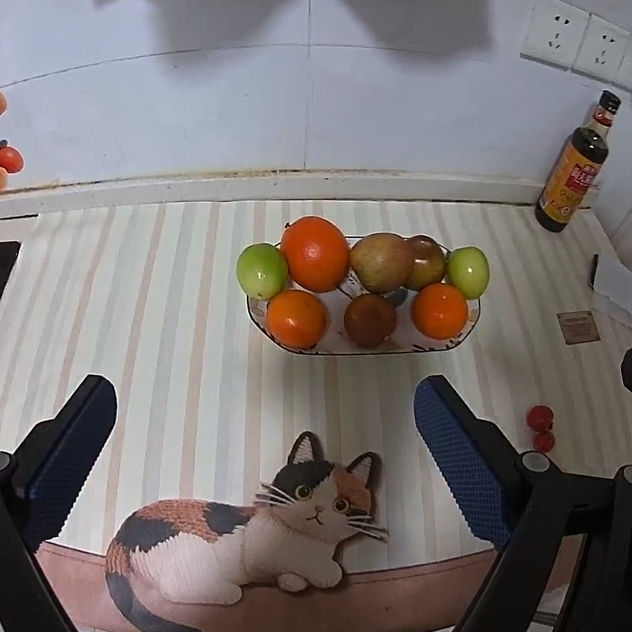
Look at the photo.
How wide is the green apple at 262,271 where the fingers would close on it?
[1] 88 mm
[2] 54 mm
2
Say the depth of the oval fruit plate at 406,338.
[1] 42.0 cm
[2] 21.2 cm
1
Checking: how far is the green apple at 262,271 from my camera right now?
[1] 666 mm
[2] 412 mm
2
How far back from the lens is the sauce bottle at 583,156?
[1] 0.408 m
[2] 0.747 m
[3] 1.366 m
1
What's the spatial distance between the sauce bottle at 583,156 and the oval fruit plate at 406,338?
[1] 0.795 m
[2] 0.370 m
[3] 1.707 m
2
